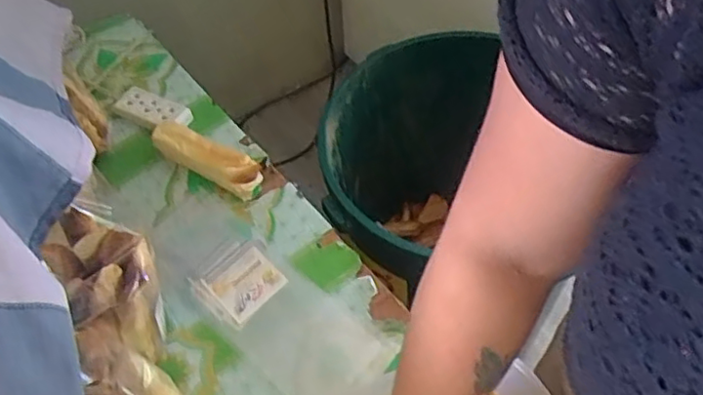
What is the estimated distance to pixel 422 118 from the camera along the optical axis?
3.766 ft

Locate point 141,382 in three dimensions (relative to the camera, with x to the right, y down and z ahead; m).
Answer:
(-0.176, 0.155, 0.541)

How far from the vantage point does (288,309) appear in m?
0.692

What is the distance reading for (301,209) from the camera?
0.755 metres

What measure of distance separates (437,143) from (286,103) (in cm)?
57.5

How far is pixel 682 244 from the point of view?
0.191 m

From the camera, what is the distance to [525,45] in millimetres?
257

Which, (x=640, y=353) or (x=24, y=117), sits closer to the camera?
(x=640, y=353)

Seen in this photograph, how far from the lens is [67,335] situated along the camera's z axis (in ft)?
1.420

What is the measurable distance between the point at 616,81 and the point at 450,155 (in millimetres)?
1019

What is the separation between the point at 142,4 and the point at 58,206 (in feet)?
3.161

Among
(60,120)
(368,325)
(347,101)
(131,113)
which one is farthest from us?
(347,101)

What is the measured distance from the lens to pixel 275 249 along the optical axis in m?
0.723

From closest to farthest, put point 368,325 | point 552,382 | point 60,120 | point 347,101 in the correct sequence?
1. point 552,382
2. point 60,120
3. point 368,325
4. point 347,101

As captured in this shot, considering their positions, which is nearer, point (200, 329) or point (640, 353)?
point (640, 353)

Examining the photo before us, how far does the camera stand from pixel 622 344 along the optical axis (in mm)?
214

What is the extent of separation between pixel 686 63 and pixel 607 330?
0.293 feet

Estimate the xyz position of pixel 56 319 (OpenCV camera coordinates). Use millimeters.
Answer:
(-197, 81, 431)

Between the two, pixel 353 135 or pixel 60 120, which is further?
pixel 353 135

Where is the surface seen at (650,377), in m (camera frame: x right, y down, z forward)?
(0.092, 0.056, 0.204)

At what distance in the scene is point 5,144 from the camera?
1.509 feet

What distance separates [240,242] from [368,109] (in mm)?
413

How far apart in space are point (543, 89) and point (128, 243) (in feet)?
1.447
